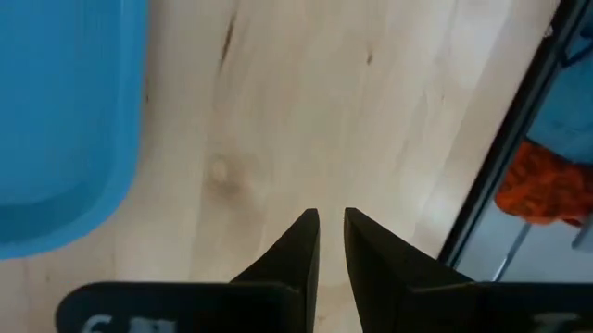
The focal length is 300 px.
- the surface at x=206, y=172 or the surface at x=194, y=32 farther away: The surface at x=206, y=172.
- the surface at x=179, y=265 or the surface at x=143, y=114 farther away: The surface at x=179, y=265.
- the surface at x=365, y=149 or the surface at x=466, y=311 farther away: The surface at x=365, y=149.
- the surface at x=258, y=275 z-depth: 6.1 cm.
- distance the surface at x=206, y=172 to the surface at x=365, y=149: 11.4 cm.
- range the surface at x=258, y=275 to the surface at x=143, y=114: 13.8 cm.
